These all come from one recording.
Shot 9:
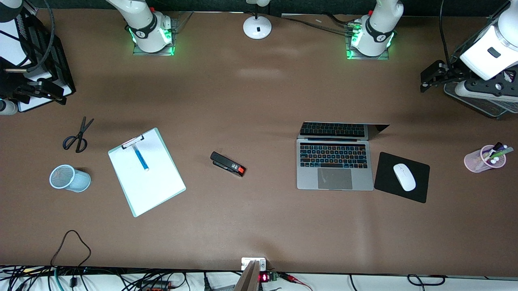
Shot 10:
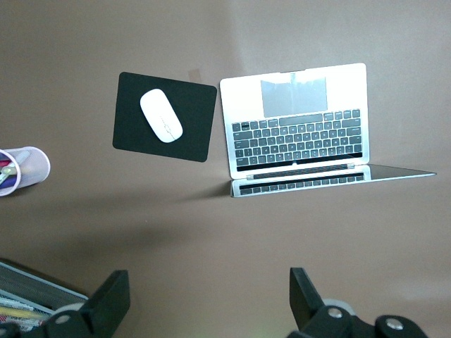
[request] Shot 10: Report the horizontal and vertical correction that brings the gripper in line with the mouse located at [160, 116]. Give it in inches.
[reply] It needs 5.0 inches to the left and 5.5 inches up.
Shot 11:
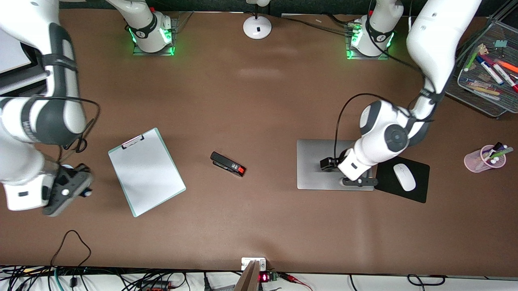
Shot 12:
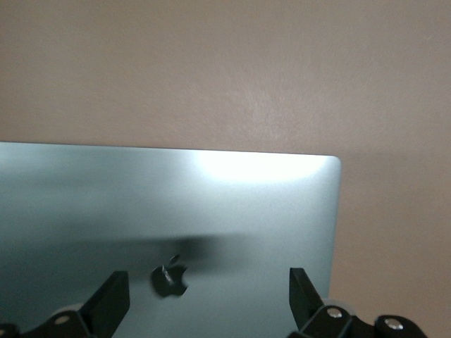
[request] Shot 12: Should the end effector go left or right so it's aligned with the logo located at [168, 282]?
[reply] For the logo located at [168, 282], it's left.
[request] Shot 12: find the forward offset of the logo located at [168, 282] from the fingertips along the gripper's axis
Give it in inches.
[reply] Something like 2.6 inches.
